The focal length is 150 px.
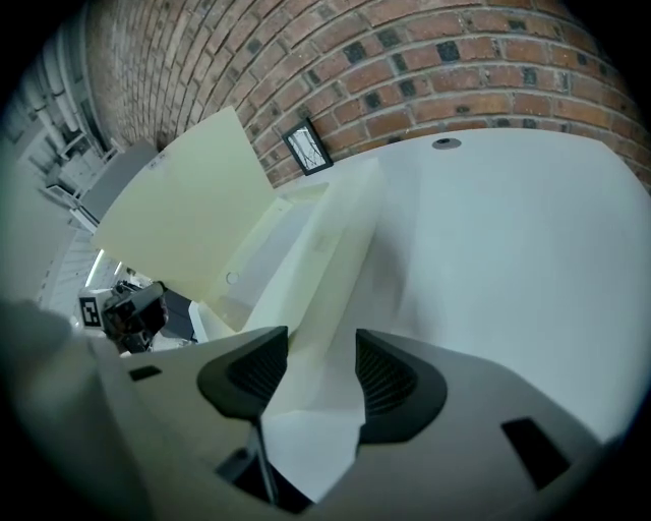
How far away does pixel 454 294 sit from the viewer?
0.110 meters

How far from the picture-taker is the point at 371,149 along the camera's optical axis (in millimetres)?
364

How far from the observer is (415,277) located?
5.49 inches

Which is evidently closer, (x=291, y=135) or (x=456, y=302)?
(x=456, y=302)

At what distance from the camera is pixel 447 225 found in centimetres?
14.6

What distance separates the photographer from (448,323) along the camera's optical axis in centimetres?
10.2

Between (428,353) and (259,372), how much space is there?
0.083m

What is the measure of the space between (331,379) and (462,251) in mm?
179

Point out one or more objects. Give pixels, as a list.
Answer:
- lifted cover [187,220]

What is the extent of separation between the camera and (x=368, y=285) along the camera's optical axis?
16.3 cm

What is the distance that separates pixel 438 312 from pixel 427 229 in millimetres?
95

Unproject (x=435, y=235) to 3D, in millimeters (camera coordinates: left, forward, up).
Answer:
(-124, 149, 22)

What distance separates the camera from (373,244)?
0.624ft

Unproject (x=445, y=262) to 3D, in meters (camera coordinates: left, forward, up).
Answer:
(-0.119, 0.129, -0.006)

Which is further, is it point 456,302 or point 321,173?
point 321,173

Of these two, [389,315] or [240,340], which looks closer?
[240,340]

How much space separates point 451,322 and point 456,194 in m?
0.160

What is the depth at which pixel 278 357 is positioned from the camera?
8.3 cm
